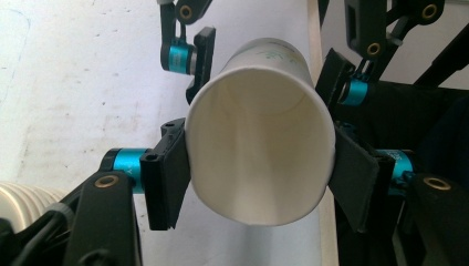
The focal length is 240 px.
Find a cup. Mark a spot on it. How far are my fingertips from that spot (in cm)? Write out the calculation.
Where the fingertips would meet: at (255, 148), depth: about 11.4 cm
Cup: at (260, 150), depth: about 12.4 cm
Ahead = object depth - fingertip depth = 12.4 - 11.4 = 1.0 cm
Right of the fingertips: about 0.4 cm
Down from the fingertips: about 0.2 cm
Straight-line distance = sqrt(ahead^2 + right^2 + down^2) = sqrt(1.0^2 + 0.4^2 + 0.2^2) = 1.1 cm
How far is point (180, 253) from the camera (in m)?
0.188
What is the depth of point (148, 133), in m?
0.219
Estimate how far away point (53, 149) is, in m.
0.218
